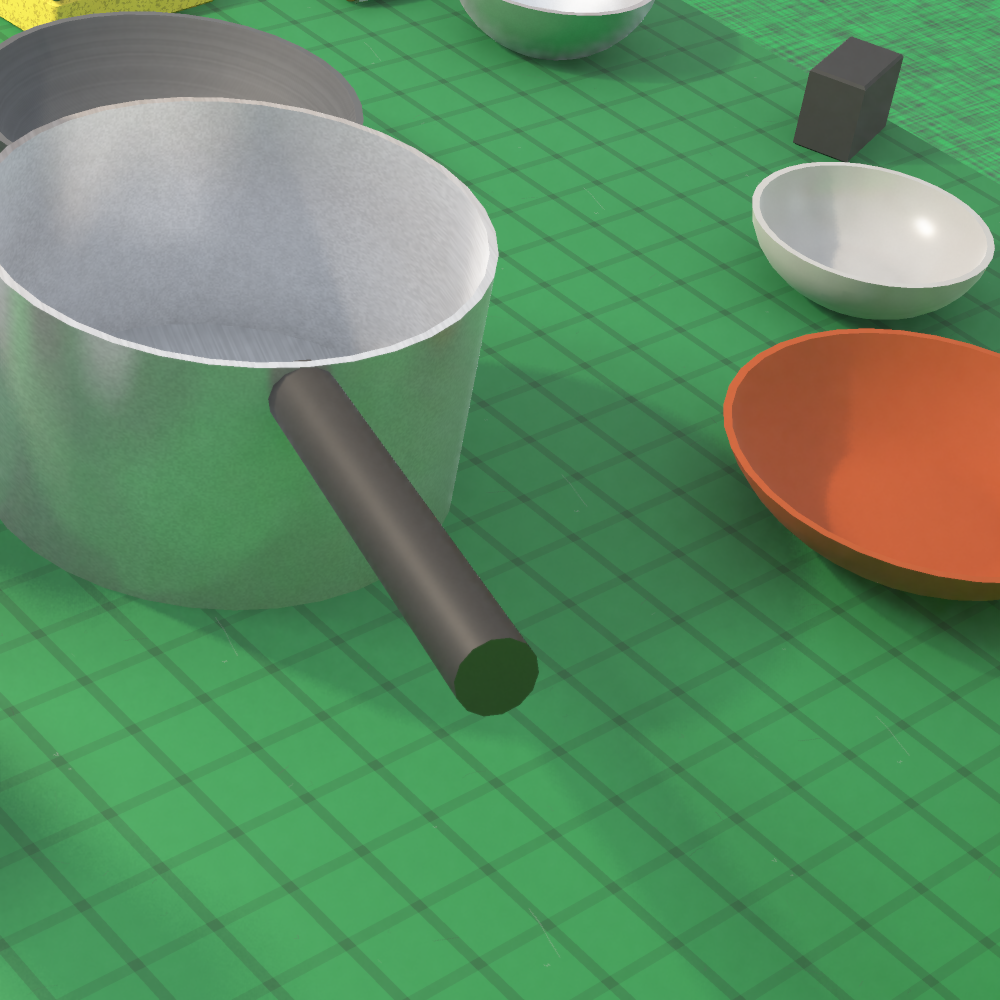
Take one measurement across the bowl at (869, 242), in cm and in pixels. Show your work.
Physical span ~ 9.5 cm
Edge pixels: (752, 213), (984, 271)
Span in pixels = sqrt((984 - 752)**2 + (271 - 213)**2) = 239 px
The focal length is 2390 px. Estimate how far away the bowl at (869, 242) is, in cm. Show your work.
Distance from the camera = focal length * physical span / span in pixels = 2390 * 9.5 / 239 = 95.0 cm
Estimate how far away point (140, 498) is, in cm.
73.8
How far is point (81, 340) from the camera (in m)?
0.712
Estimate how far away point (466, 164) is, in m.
1.024
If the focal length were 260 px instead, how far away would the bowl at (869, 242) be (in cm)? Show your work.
Distance from the camera = focal length * physical span / span in pixels = 260 * 9.5 / 239 = 10.3 cm
